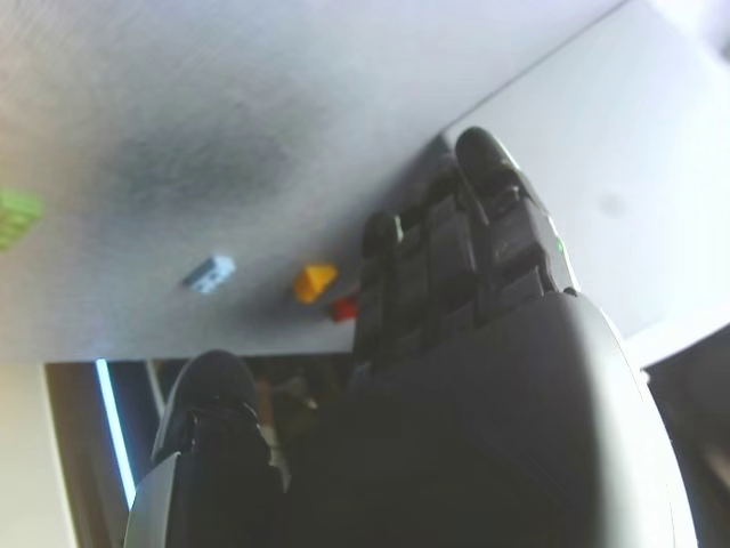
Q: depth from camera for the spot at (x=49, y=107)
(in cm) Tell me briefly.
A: Roughly 13.7 cm from the viewpoint.
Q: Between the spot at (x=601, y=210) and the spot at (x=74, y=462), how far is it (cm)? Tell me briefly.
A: Close to 61.5 cm.
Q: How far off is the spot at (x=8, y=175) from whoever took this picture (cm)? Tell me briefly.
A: Maybe 15.2 cm.
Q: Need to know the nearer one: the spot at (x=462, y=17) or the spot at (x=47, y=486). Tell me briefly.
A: the spot at (x=462, y=17)
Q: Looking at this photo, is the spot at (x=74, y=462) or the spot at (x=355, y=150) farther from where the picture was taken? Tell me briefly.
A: I'd go with the spot at (x=74, y=462).
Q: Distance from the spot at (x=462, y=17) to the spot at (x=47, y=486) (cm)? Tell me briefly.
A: I'd say 60.6 cm.
